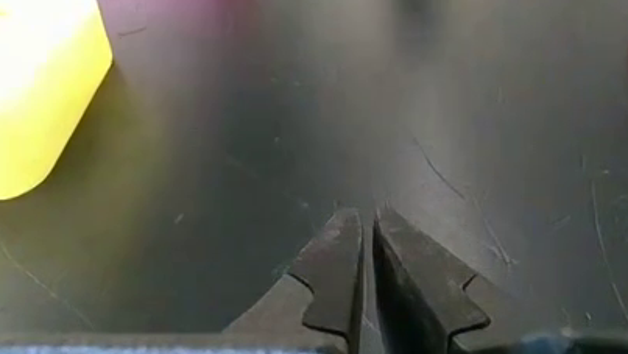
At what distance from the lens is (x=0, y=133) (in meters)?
0.203

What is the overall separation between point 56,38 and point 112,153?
60 mm

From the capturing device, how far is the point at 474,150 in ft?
0.656

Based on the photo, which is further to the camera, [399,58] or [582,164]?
[399,58]

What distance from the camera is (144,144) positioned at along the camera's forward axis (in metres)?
0.229

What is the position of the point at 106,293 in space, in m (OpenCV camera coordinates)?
(-0.072, 0.041, 0.180)

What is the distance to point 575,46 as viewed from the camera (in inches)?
9.20

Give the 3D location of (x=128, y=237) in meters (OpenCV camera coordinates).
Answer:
(-0.071, 0.023, 0.195)

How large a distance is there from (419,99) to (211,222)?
0.344 ft

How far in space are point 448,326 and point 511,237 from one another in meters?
0.122

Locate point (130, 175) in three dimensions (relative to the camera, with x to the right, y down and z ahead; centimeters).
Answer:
(-7.8, -0.1, 21.6)

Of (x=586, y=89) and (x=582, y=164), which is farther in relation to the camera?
(x=586, y=89)

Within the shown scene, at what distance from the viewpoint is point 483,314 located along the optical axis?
6.4 centimetres

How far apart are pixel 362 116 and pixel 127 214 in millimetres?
106

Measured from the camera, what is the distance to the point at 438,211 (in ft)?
0.603

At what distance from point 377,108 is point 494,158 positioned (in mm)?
55

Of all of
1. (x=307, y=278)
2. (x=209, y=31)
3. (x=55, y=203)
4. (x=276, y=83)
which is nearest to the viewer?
(x=307, y=278)

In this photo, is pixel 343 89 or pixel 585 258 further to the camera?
pixel 343 89

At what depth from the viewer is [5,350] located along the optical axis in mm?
35

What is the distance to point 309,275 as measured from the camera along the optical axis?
0.244 feet

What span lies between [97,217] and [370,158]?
0.366 feet

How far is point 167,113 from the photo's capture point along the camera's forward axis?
24.1cm

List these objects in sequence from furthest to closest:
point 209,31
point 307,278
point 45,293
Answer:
1. point 209,31
2. point 45,293
3. point 307,278
